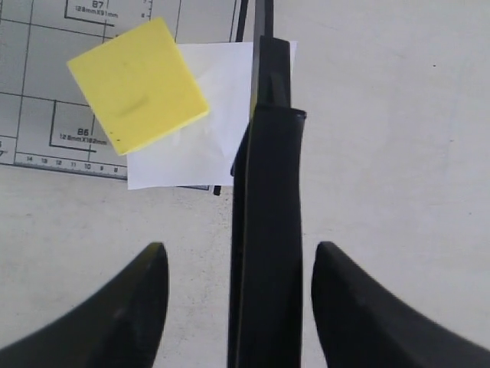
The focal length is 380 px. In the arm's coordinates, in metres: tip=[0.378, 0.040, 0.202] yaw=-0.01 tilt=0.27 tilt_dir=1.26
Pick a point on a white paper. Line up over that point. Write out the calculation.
White paper: pixel (207, 146)
Where the gripper would land: (241, 267)
Error right in the image ≈ -0.010 m
Error up in the image ≈ 0.031 m
Image right, in the arm's axes = (cos(yaw), sin(yaw)) = (cos(-0.01), sin(-0.01)) = (1.000, -0.010)
Image up, in the arm's axes = (-sin(yaw), cos(yaw)) = (0.010, 1.000)
Move = error right × image right + error up × image up = -0.010 × (1.000, -0.010) + 0.031 × (0.010, 1.000) = (-0.010, 0.031) m
Target = tip + move = (0.378, 0.040) + (-0.010, 0.031) = (0.368, 0.071) m
Distance to move = √((-0.010)² + 0.031²) = 0.033 m
Lined up already (within 0.02 m)? 0.033 ≥ 0.02, so no
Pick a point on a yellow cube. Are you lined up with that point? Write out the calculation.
Yellow cube: pixel (138, 85)
Where the gripper would land: (241, 267)
Error right in the image ≈ -0.051 m
Error up in the image ≈ 0.068 m
Image right, in the arm's axes = (cos(yaw), sin(yaw)) = (cos(-0.01), sin(-0.01)) = (1.000, -0.010)
Image up, in the arm's axes = (-sin(yaw), cos(yaw)) = (0.010, 1.000)
Move = error right × image right + error up × image up = -0.051 × (1.000, -0.010) + 0.068 × (0.010, 1.000) = (-0.050, 0.069) m
Target = tip + move = (0.378, 0.040) + (-0.050, 0.069) = (0.328, 0.109) m
Distance to move = √((-0.050)² + 0.069²) = 0.085 m
Lined up (within 0.02 m)? 0.085 ≥ 0.02, so no
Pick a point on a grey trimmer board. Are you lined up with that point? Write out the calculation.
Grey trimmer board: pixel (46, 92)
Where the gripper would land: (241, 267)
Error right in the image ≈ -0.126 m
Error up in the image ≈ 0.068 m
Image right, in the arm's axes = (cos(yaw), sin(yaw)) = (cos(-0.01), sin(-0.01)) = (1.000, -0.010)
Image up, in the arm's axes = (-sin(yaw), cos(yaw)) = (0.010, 1.000)
Move = error right × image right + error up × image up = -0.126 × (1.000, -0.010) + 0.068 × (0.010, 1.000) = (-0.125, 0.069) m
Target = tip + move = (0.378, 0.040) + (-0.125, 0.069) = (0.253, 0.109) m
Distance to move = √((-0.125)² + 0.069²) = 0.143 m
Lined up (within 0.02 m)? 0.143 ≥ 0.02, so no
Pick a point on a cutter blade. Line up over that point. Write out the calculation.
Cutter blade: pixel (268, 231)
Where the gripper would land: (241, 267)
Error right in the image ≈ 0.006 m
Error up in the image ≈ 0.015 m
Image right, in the arm's axes = (cos(yaw), sin(yaw)) = (cos(-0.01), sin(-0.01)) = (1.000, -0.010)
Image up, in the arm's axes = (-sin(yaw), cos(yaw)) = (0.010, 1.000)
Move = error right × image right + error up × image up = 0.006 × (1.000, -0.010) + 0.015 × (0.010, 1.000) = (0.006, 0.015) m
Target = tip + move = (0.378, 0.040) + (0.006, 0.015) = (0.384, 0.055) m
Distance to move = √(0.006² + 0.015²) = 0.016 m
Lined up already (within 0.02 m)? 0.016 < 0.02, so yes
